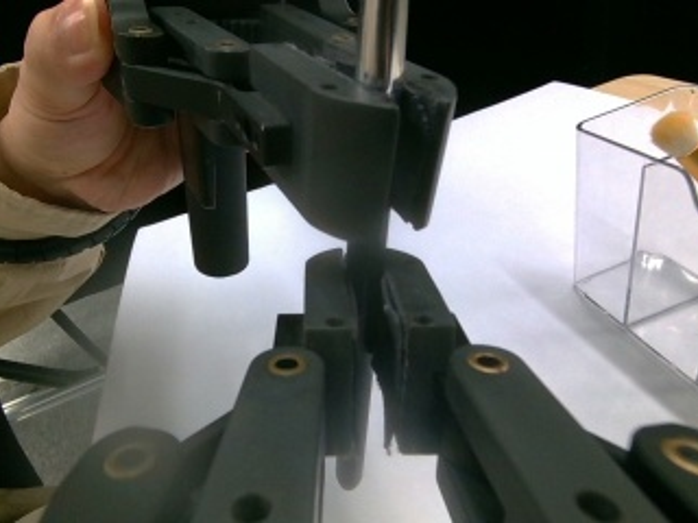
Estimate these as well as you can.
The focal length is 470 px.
nearer to lens (the spot at pixel [49, 449] / the spot at pixel [22, 105]) ... The spot at pixel [22, 105]
the box wall at [664, 251] range from camera ... 8in
camera range to the spot at pixel [70, 388] ... 54in
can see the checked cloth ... Nope
